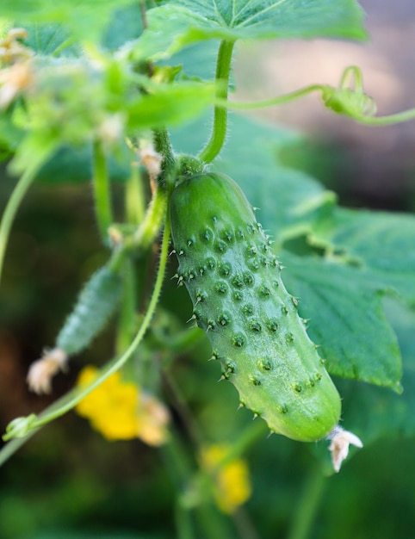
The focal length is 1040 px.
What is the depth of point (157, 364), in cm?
43.6
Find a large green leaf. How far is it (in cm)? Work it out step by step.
Location: (317, 269)
Endpoints: (232, 117), (397, 388)
Span in the image = sqrt((397 - 232)**2 + (388 - 117)**2) = 317 px
Physical span ~ 12.5 cm
Distance from the camera = focal length * physical span / span in the image = 1040 * 12.5 / 317 = 41.0 cm
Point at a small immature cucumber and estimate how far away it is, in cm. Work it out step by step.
Location: (248, 308)
Endpoints: (188, 179), (312, 440)
Span in the image = sqrt((312 - 188)**2 + (440 - 179)**2) = 289 px
Physical span ~ 8.8 cm
Distance from the camera = focal length * physical span / span in the image = 1040 * 8.8 / 289 = 31.7 cm
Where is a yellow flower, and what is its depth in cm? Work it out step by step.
Location: (122, 410)
Endpoints: (77, 384), (166, 433)
Span in the image = sqrt((166 - 77)**2 + (433 - 384)**2) = 102 px
Physical span ~ 4.4 cm
Distance from the camera = focal length * physical span / span in the image = 1040 * 4.4 / 102 = 44.9 cm
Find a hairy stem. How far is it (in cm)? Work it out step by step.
Location: (218, 108)
Endpoints: (210, 162), (227, 41)
Span in the image = sqrt((227 - 210)**2 + (162 - 41)**2) = 122 px
Physical span ~ 3.7 cm
Distance from the camera = focal length * physical span / span in the image = 1040 * 3.7 / 122 = 31.5 cm
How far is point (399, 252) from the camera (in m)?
0.455
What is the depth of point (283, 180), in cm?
51.5
